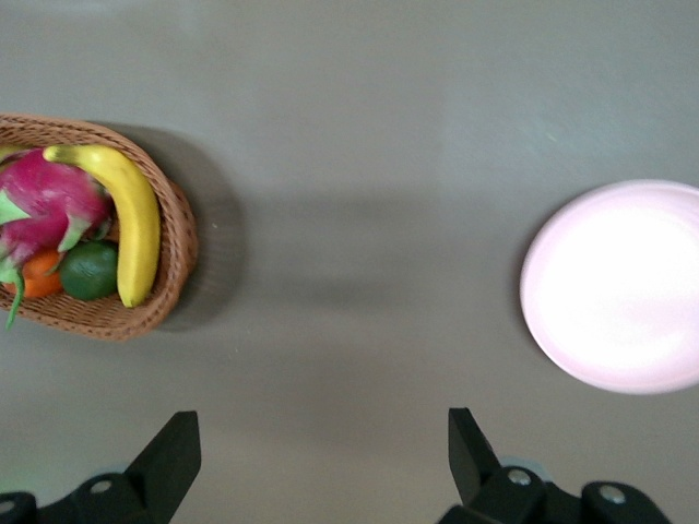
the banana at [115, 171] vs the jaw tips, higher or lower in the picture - higher
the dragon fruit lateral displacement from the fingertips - 29.4 cm to the left
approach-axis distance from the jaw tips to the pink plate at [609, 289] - 23.9 cm
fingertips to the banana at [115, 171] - 38.8 cm
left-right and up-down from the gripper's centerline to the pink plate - 26.1 cm to the right, 0.7 cm up
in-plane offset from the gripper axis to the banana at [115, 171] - 23.1 cm to the left, 12.2 cm up
